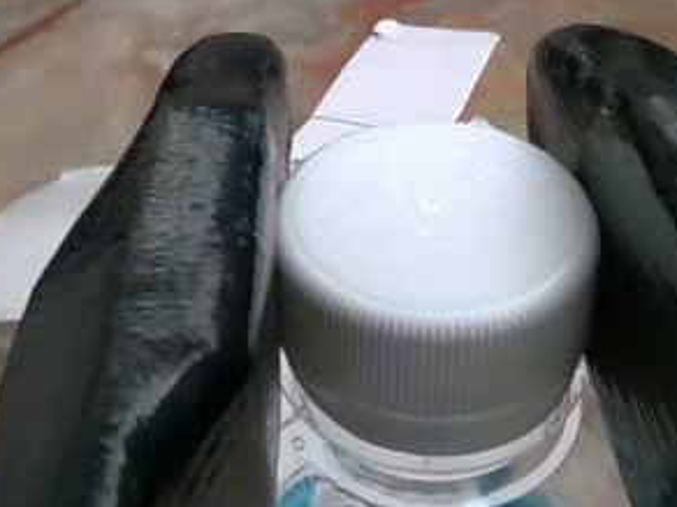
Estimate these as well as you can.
[request] How far is the spot at pixel x=638, y=21 from me, looking through this camera? Write numbers in words.
[reply] fifty centimetres
[request] I'd like to know how much farther the spot at pixel x=439, y=33 is than the spot at pixel x=297, y=274 from where the camera is. Write numbers in words.
[reply] thirty-three centimetres
[request] How much is the distance from the spot at pixel x=297, y=274 to the spot at pixel x=12, y=394? Write numbers in words.
[reply] two centimetres
[request] I want to know how far the spot at pixel x=12, y=394 is from the camera. Write numbers in words.
[reply] six centimetres
[request] What's the distance from my viewpoint to the spot at pixel x=439, y=251? Write numbers in words.
[reply] seven centimetres
[request] Guess how far the spot at pixel x=362, y=450 is from the lens. Write numbers in words.
[reply] eight centimetres
[request] Tell me the distance between the spot at pixel x=439, y=33 and the spot at pixel x=439, y=251. Write numbers in words.
[reply] thirty-five centimetres
